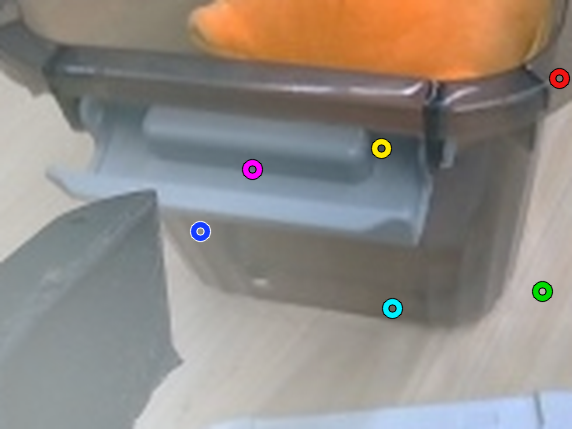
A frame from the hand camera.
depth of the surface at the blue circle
roughly 25.8 cm
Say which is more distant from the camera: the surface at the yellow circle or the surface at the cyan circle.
the surface at the cyan circle
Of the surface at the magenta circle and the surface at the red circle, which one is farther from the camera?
the surface at the magenta circle
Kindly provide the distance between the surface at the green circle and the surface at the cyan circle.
roughly 5.8 cm
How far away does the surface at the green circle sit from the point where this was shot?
roughly 27.3 cm
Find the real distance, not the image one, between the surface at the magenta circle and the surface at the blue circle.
roughly 7.2 cm
